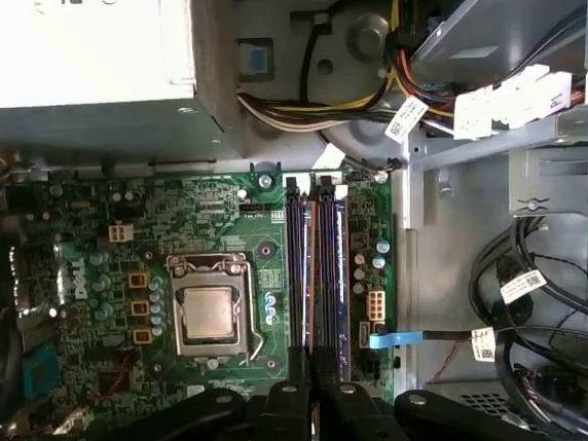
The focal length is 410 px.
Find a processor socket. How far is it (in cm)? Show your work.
Position in the image: (211, 300)
Edges: (208, 254), (215, 356)
Span in pixels = sqrt((215 - 208)**2 + (356 - 254)**2) = 102 px
Physical span ~ 6.7 cm
Depth = focal length * physical span / span in pixels = 410 * 6.7 / 102 = 26.9 cm
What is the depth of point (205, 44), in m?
0.13
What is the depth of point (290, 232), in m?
0.25
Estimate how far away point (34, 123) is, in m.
0.13
